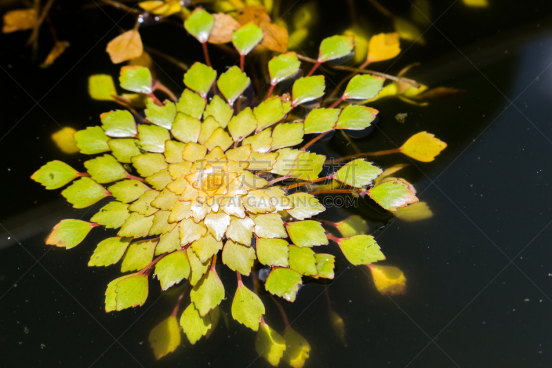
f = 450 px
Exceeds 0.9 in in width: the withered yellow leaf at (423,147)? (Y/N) N
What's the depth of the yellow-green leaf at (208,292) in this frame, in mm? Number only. 140
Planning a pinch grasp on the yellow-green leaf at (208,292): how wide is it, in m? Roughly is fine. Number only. 0.01
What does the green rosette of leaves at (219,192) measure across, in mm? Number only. 117
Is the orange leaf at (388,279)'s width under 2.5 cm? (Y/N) Y
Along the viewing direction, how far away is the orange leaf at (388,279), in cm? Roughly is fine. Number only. 15
